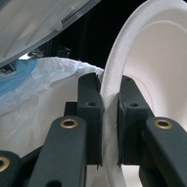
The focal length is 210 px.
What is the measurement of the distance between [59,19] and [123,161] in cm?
18.6

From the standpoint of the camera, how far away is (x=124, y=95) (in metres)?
0.093

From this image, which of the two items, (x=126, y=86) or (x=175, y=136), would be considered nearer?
(x=175, y=136)

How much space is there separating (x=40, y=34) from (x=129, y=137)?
0.184 m

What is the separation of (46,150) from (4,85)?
0.515 ft

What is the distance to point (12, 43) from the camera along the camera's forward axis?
195mm

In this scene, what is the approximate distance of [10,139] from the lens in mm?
246

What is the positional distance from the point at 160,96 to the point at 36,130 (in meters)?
0.167

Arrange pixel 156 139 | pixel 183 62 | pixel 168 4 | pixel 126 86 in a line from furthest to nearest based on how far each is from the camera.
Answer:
pixel 183 62
pixel 168 4
pixel 126 86
pixel 156 139

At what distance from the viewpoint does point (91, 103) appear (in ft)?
0.285

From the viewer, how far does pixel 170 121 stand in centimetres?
7.9

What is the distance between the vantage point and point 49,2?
0.172 metres

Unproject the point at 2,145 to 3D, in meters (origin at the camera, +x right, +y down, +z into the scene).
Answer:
(-0.103, 0.059, 0.237)

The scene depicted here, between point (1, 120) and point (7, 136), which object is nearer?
point (1, 120)

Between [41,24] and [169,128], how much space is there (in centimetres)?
17.4

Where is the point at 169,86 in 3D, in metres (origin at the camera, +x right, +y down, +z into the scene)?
(0.072, -0.006, 0.201)

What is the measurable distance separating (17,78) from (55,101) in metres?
0.073

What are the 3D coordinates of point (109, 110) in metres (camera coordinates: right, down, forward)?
(0.007, 0.007, 0.094)

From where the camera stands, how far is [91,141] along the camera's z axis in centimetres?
8.6

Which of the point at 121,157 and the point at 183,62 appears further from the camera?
the point at 183,62

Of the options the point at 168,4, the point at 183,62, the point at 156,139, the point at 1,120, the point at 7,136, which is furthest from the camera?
the point at 7,136

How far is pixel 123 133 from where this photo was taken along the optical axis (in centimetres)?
8.5

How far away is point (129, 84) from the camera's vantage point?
0.106 meters
